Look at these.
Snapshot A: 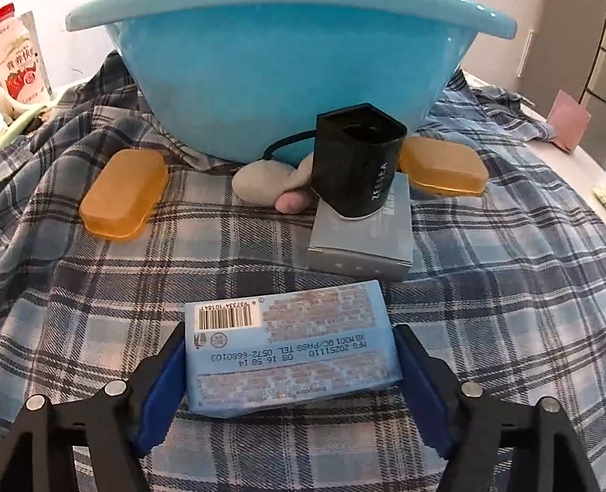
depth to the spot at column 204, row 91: 0.123m.
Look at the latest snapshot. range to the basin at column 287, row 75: 0.110m.
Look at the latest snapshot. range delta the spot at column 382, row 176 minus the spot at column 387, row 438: 0.023m.
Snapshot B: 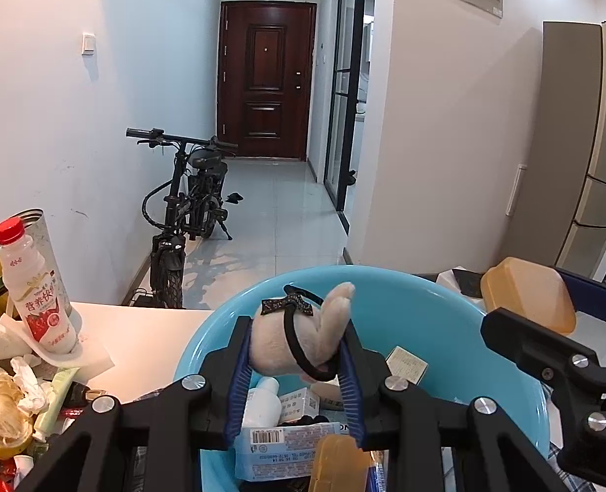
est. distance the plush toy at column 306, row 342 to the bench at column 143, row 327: 0.369m.
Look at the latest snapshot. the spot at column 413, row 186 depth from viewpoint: 1.460m.
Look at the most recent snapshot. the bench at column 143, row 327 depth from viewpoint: 0.377m.
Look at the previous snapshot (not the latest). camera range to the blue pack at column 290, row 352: 0.097m.
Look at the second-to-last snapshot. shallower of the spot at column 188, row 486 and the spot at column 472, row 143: The spot at column 188, row 486.
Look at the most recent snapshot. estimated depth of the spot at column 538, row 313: 0.104m.
